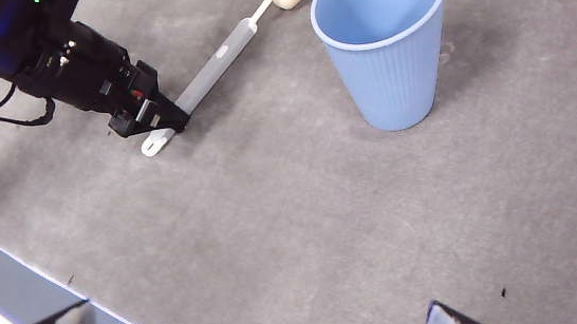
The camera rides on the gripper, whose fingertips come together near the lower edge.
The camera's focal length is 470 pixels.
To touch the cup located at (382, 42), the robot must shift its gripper 7.0cm right, 6.8cm up and 18.1cm forward.
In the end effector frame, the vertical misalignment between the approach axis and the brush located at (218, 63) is 4.7cm up.
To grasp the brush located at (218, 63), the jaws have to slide left.
